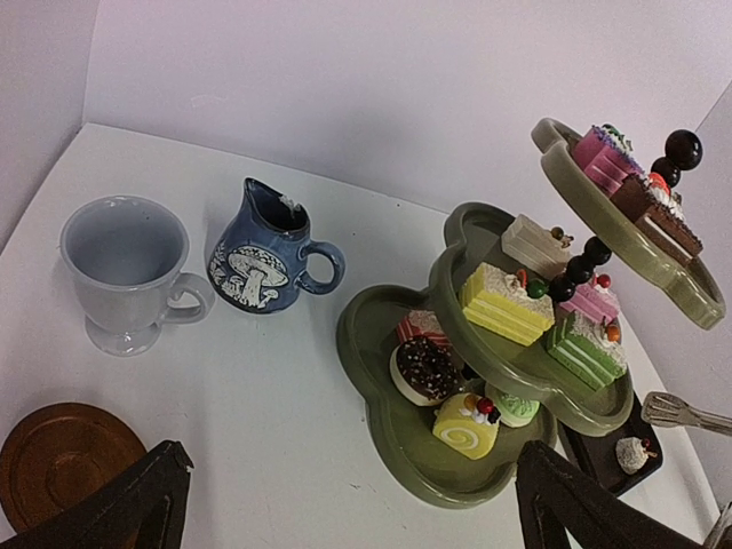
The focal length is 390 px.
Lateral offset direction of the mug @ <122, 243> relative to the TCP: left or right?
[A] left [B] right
A
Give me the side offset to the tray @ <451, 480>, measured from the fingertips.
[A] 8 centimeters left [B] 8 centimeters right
B
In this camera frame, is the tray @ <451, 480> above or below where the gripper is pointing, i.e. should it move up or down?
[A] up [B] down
B
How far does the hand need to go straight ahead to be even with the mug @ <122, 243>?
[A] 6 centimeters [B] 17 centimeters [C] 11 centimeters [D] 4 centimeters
B
